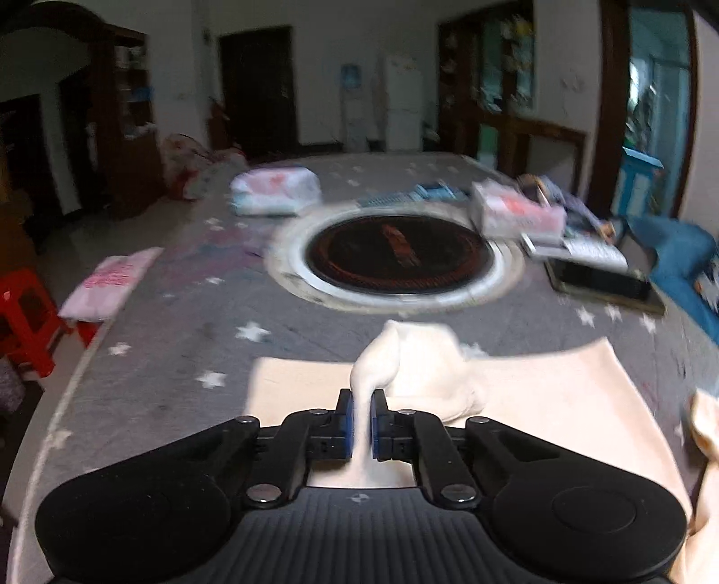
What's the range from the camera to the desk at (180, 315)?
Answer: Approx. 0.299 m
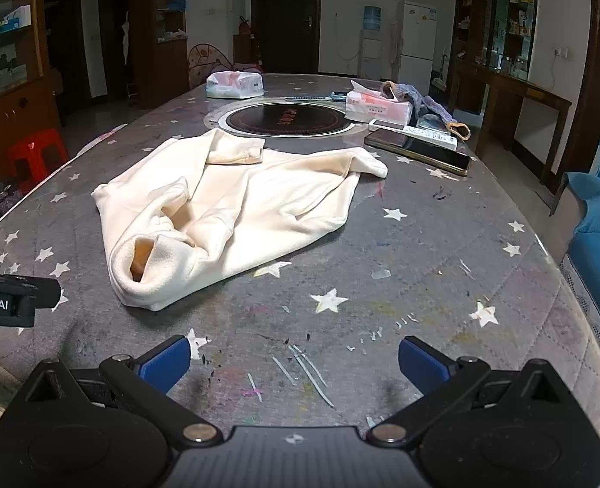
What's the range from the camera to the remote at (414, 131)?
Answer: Approx. 0.504 m
